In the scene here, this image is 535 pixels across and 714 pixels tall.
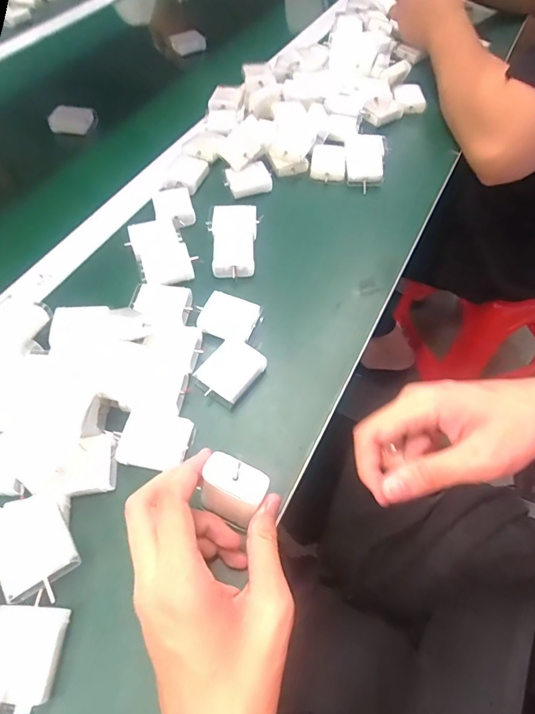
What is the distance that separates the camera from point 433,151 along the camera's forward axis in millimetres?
549

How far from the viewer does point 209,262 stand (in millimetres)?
428

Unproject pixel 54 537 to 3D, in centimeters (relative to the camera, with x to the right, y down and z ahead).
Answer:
(-13.8, 11.7, 27.3)

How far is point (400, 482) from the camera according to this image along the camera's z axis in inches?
10.35

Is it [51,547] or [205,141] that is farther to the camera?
[205,141]

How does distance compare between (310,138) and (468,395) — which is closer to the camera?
(468,395)

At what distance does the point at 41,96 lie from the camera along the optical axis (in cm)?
181.0

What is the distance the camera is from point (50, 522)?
0.914ft

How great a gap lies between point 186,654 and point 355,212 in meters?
0.46

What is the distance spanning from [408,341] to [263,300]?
798 mm

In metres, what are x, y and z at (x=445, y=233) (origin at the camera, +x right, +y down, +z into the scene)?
(0.304, -0.210, 0.719)

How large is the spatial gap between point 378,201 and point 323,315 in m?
0.20

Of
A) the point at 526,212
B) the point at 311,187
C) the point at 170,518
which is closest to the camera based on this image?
the point at 170,518

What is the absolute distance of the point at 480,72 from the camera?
0.53 metres

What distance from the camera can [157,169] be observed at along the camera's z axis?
515 mm

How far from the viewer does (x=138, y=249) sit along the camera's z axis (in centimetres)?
43.1

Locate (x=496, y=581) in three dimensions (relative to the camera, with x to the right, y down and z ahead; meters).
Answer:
(0.216, 0.211, 0.398)

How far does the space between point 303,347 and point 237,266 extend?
11.1cm

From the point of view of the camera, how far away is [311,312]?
40.4 centimetres

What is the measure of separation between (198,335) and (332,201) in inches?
9.83

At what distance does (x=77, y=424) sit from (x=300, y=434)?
0.17 metres

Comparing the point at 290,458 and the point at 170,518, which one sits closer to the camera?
the point at 170,518

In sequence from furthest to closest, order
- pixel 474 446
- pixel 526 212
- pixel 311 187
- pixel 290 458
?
pixel 526 212 > pixel 311 187 > pixel 290 458 > pixel 474 446
